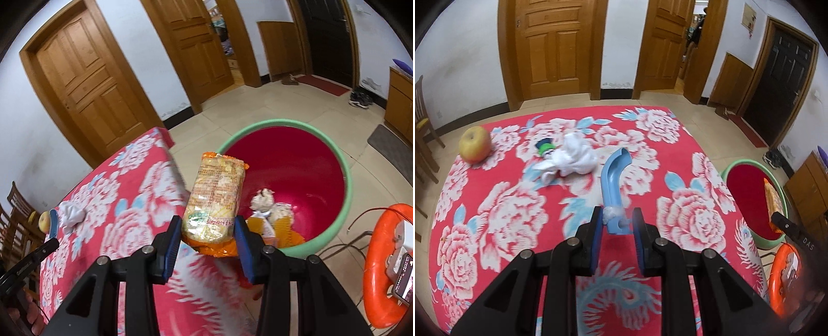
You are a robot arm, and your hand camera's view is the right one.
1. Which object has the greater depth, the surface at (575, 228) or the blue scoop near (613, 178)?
The surface at (575, 228), I'd say.
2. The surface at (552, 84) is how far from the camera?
Depth: 142.2 cm.
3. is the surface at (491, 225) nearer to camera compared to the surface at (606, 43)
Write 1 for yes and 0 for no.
1
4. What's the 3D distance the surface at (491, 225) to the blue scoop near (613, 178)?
About 18.0 cm.
